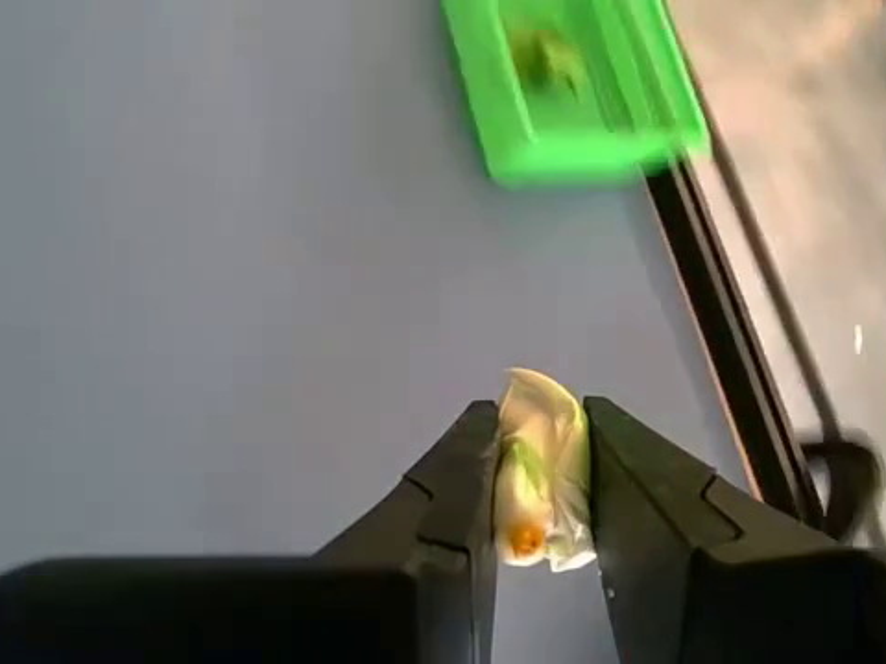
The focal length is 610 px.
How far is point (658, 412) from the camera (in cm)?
32.1
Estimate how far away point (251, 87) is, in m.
0.276
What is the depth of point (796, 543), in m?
0.058
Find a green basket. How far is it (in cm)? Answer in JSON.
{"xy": [539, 141], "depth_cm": 26.4}
